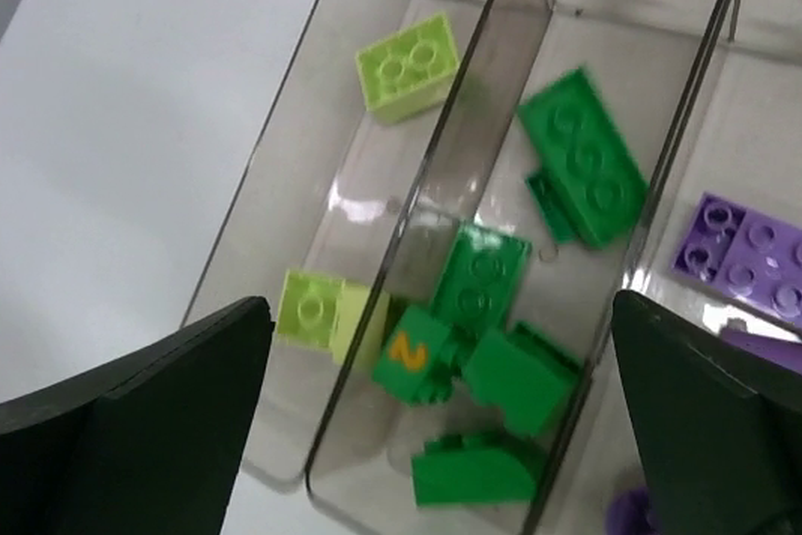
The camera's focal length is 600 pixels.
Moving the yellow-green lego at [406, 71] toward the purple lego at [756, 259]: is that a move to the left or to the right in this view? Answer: right
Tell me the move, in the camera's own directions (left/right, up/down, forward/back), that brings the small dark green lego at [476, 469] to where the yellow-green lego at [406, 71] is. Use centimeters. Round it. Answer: 3 to the left; 16 up; 6 forward
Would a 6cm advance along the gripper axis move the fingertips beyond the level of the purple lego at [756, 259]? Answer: Yes.
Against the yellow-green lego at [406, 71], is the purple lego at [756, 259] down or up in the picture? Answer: down
